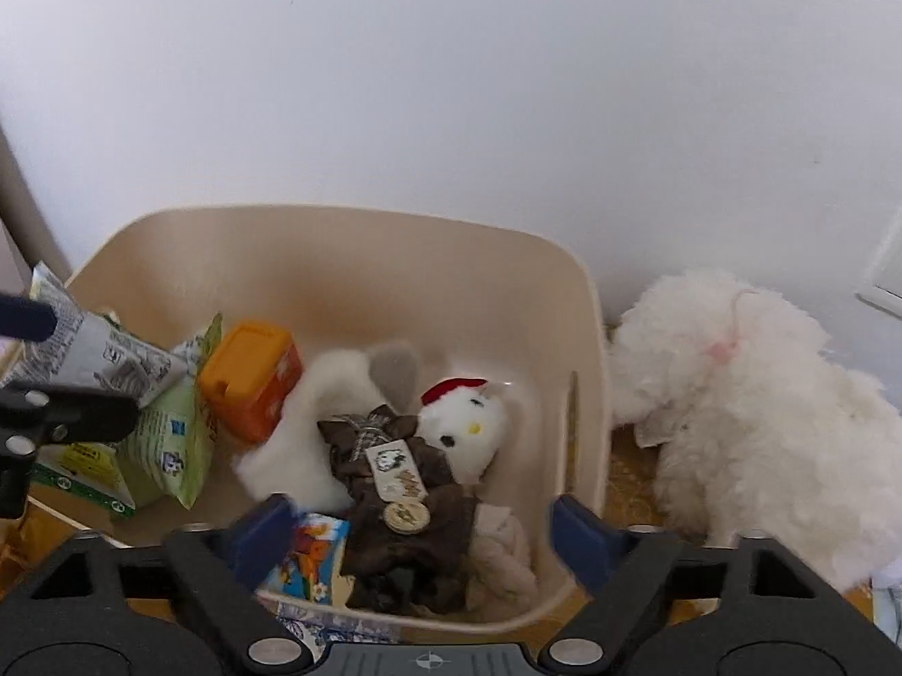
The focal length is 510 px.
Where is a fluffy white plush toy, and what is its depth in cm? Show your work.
Position in the image: (464, 422)
Endpoints: (434, 386), (492, 457)
Size in pixels = √((492 - 434)² + (457 - 386)²) = 92 px
Physical size ≈ 5.1 cm
Distance from the camera = focal length × physical size / size in pixels = 510 × 5.1 / 92 = 28.3 cm
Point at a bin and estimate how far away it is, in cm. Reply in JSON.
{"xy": [498, 304], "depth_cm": 28.3}
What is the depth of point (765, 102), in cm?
20.7
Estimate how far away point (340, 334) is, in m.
0.330
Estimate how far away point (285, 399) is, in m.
0.252
